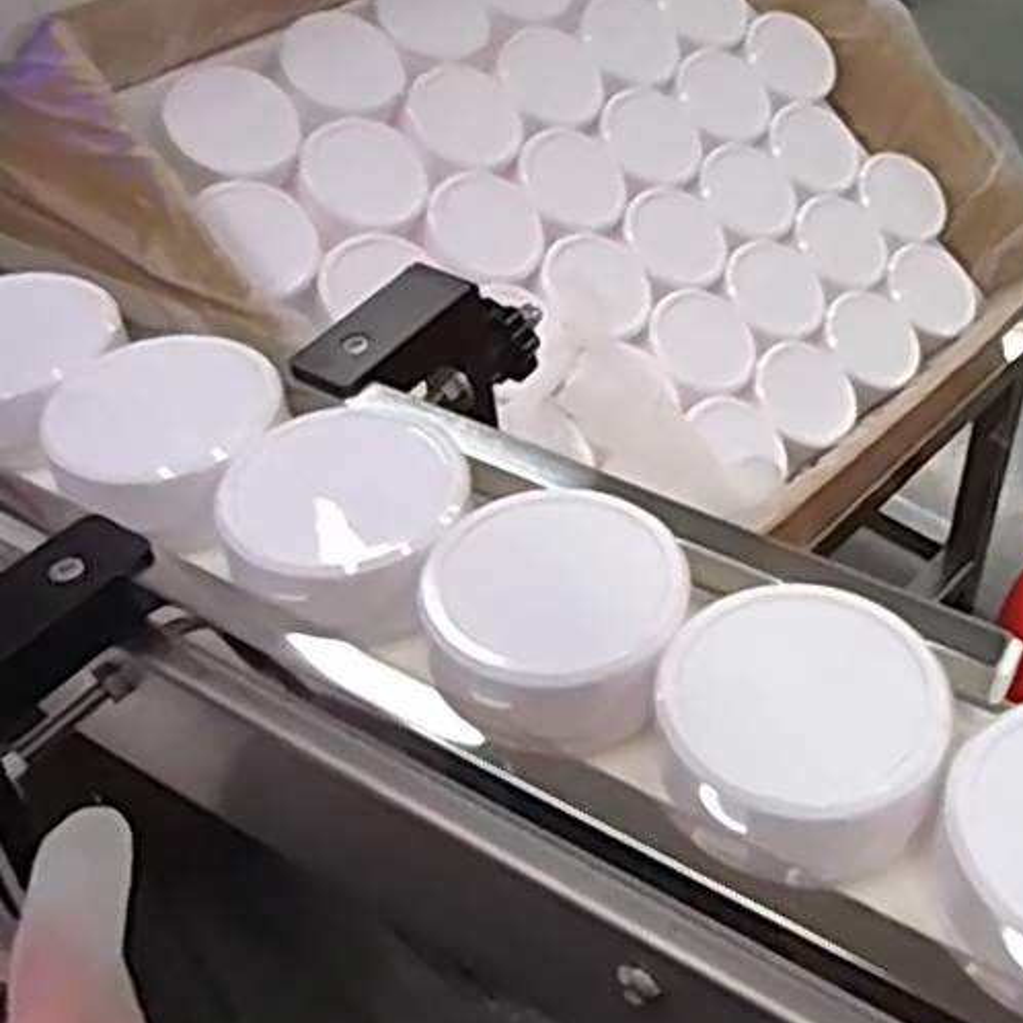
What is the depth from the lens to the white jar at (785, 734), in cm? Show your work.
Opposite edges: (803, 584), (803, 887)
Real span across the line of sight ~ 8.1 cm
Apparent span = 887 - 584 = 303 px
Focal length ~ 1300 px
Distance = focal length * real span / apparent span = 1300 * 8.1 / 303 = 34.8 cm
